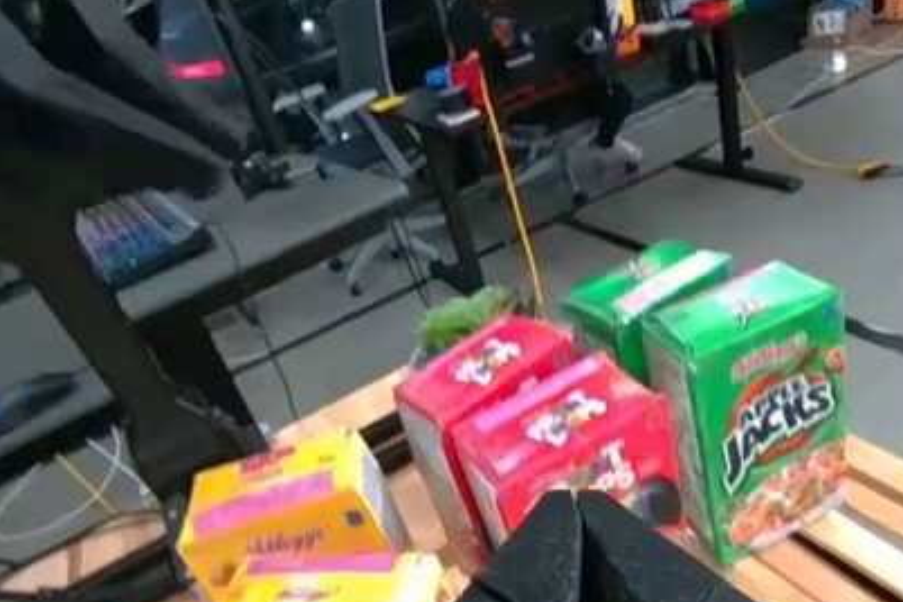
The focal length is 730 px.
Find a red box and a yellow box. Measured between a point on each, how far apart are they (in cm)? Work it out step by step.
Red box: at (576, 436), depth: about 25.7 cm
Yellow box: at (290, 502), depth: about 26.5 cm
Difference across the image: about 10.6 cm
Depth difference = 26.5 - 25.7 = 0.8 cm
Distance = sqrt(difference across the image^2 + depth difference^2) = sqrt(10.6^2 + 0.8^2) = 10.6 cm
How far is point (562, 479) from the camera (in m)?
0.262
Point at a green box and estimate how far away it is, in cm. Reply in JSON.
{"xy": [746, 344], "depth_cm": 28.4}
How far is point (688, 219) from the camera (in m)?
3.140
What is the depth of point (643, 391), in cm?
26.7
